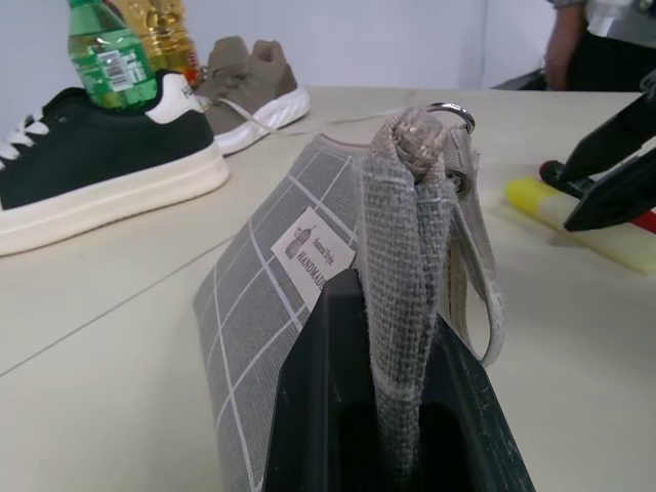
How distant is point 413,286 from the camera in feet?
0.189

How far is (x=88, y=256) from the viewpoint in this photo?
31.1 cm

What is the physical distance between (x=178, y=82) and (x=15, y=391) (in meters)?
0.278

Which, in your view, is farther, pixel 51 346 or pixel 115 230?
pixel 115 230

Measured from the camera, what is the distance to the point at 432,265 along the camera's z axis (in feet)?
0.191

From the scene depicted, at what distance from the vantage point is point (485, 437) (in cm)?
5.3

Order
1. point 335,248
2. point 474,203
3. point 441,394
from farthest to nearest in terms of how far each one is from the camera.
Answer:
point 335,248 → point 474,203 → point 441,394

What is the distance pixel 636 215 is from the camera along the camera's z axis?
0.223 m

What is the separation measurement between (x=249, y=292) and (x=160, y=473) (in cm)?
7.3

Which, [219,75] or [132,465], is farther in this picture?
[219,75]

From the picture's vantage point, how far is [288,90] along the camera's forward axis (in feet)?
1.854

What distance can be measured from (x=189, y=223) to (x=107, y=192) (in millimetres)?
78

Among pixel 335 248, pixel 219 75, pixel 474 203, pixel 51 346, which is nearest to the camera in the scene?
pixel 474 203

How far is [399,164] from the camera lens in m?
0.064

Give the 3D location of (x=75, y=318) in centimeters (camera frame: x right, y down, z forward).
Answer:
(-15.1, 4.3, 24.2)

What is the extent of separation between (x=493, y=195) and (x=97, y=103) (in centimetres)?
33.8

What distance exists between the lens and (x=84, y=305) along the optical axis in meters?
0.253

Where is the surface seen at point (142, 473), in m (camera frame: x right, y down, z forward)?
(-0.068, 0.084, 0.148)

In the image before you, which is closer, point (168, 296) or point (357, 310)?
point (357, 310)

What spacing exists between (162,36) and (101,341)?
0.434 meters

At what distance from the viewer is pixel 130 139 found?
0.344 meters

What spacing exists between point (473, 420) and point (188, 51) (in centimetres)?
59.1

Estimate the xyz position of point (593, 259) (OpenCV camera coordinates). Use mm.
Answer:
(154, 7, 231)
